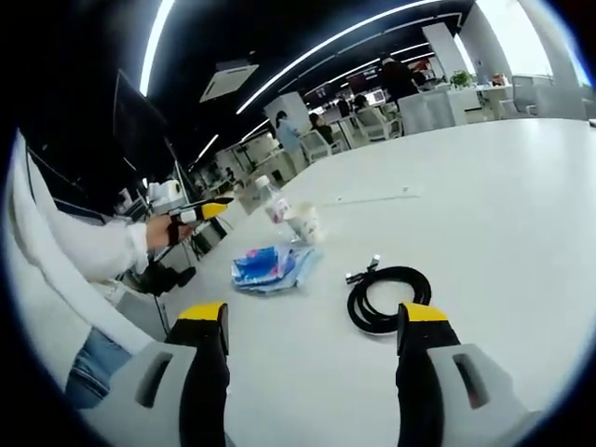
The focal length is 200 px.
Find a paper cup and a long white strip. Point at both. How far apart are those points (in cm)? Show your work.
Paper cup: at (301, 218), depth ≈ 40.5 cm
Long white strip: at (311, 51), depth ≈ 318.2 cm
Offset across the image ≈ 363.6 cm
Depth offset = 318.2 - 40.5 = 277.7 cm
Distance = √(offset across the image² + depth offset²) = √(363.6² + 277.7²) = 457.5 cm
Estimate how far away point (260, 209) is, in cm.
91.6
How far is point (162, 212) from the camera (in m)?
0.338
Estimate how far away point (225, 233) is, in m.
0.925
